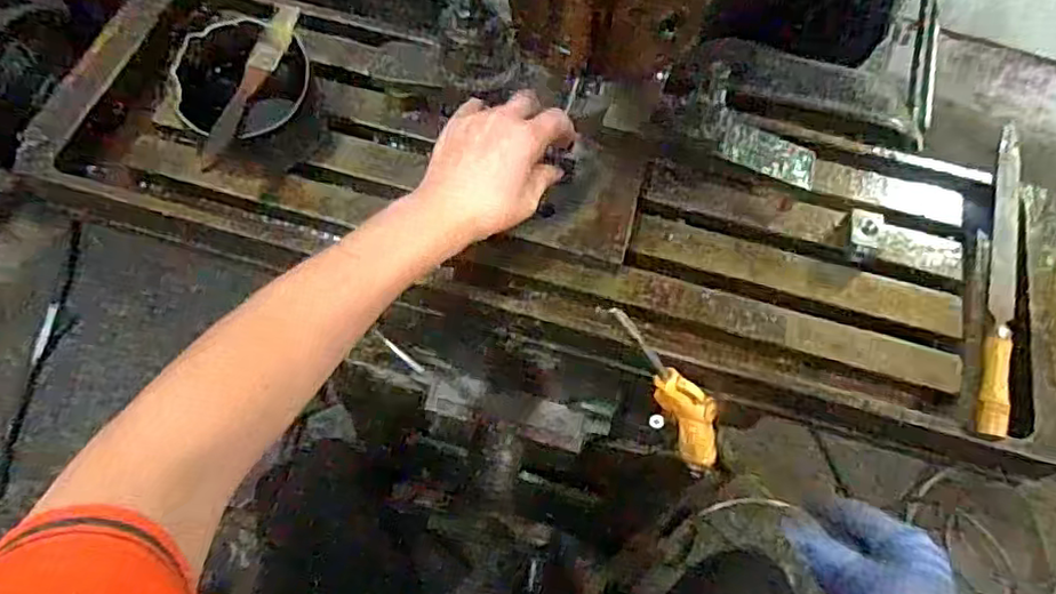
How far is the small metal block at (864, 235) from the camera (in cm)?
51.9
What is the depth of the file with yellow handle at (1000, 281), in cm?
53.0
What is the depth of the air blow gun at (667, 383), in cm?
51.6
